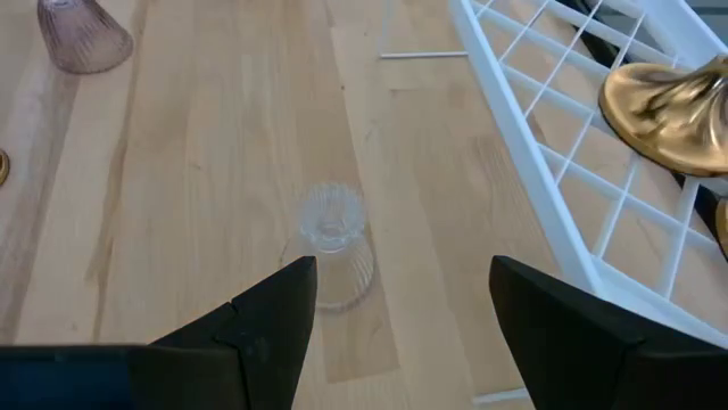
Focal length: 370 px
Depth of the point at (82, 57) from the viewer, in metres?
That's 0.331 metres.

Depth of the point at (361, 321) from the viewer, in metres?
That's 0.258 metres.

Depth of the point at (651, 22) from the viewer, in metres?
That's 0.213 metres.

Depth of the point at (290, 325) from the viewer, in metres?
That's 0.082 metres.

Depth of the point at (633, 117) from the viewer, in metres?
That's 0.159 metres.

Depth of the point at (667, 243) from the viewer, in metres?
That's 0.315 metres.

